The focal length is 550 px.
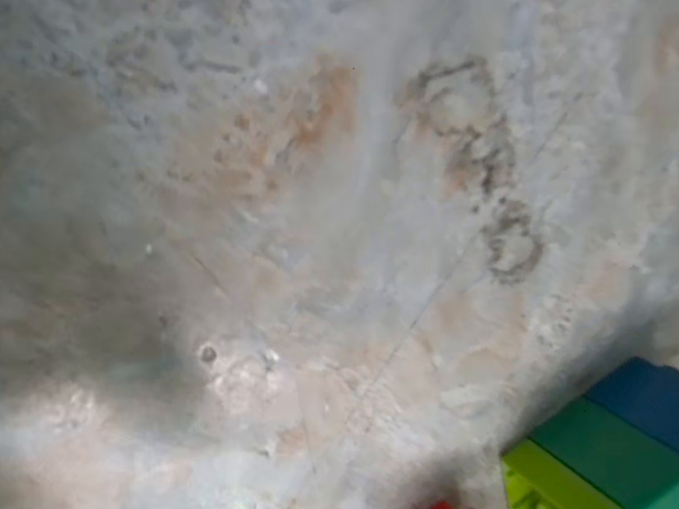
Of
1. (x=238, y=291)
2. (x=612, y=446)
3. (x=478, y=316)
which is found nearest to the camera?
(x=238, y=291)

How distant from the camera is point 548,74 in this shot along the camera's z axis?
0.400ft

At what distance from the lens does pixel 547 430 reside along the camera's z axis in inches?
6.54

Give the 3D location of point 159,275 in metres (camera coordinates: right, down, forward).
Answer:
(-0.030, 0.003, 0.089)

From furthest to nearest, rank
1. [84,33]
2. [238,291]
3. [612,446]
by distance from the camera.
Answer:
[612,446] > [238,291] > [84,33]

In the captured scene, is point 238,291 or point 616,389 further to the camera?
point 616,389

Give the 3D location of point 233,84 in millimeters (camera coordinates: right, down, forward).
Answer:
(-17, -23, 87)

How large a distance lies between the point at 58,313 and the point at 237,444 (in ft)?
0.155

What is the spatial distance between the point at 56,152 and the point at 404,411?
9.5cm

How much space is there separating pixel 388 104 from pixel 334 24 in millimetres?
17

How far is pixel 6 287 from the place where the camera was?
2.95 inches

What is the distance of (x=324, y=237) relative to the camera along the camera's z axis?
10.5 centimetres

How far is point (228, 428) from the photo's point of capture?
10.7 centimetres

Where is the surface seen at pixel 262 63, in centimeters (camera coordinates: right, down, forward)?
(-1.3, -2.6, 8.8)

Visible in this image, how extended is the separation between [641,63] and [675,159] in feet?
0.094

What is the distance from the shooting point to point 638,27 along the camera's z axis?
0.130m

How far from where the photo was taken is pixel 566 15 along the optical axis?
0.119m

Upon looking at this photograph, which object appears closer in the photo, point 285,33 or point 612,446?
point 285,33

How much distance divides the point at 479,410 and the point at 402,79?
3.30 inches

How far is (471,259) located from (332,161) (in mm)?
43

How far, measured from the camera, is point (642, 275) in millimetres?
165

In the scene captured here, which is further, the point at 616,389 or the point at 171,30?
the point at 616,389

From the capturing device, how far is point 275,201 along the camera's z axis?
0.319ft
